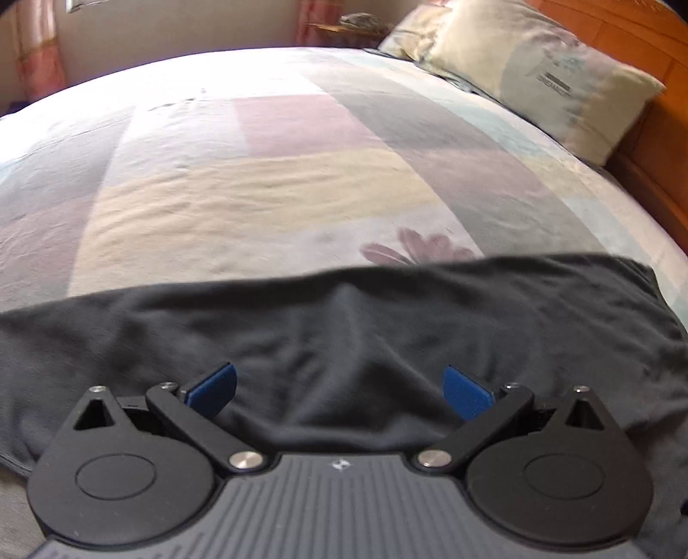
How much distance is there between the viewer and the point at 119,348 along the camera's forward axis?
13.4 centimetres

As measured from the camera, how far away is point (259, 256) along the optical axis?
0.201 m

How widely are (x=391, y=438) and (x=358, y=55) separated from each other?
86.6cm

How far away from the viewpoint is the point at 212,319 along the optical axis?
0.535 ft

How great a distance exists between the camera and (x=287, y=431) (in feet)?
0.445

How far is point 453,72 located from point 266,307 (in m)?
1.070

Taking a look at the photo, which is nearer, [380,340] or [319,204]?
[380,340]

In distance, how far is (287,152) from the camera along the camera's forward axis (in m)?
0.283

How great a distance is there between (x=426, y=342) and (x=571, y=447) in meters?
0.135

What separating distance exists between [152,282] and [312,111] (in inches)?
11.68

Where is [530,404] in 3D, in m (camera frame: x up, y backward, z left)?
(-0.035, -0.082, -0.058)

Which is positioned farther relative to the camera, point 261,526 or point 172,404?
point 172,404

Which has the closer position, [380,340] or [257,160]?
[380,340]

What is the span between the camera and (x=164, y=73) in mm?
393

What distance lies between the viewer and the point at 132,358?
0.134 meters

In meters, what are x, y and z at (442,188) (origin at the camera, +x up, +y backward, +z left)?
(0.104, -0.304, -0.103)

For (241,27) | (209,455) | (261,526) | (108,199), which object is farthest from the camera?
(241,27)

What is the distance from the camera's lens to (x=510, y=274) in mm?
249

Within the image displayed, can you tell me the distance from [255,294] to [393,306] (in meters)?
0.085

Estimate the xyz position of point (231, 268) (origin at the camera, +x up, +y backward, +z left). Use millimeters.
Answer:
(13, -190, 68)

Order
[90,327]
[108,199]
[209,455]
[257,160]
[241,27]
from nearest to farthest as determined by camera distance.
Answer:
[209,455] → [90,327] → [108,199] → [257,160] → [241,27]

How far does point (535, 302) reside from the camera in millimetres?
234

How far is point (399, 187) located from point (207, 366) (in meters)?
0.228
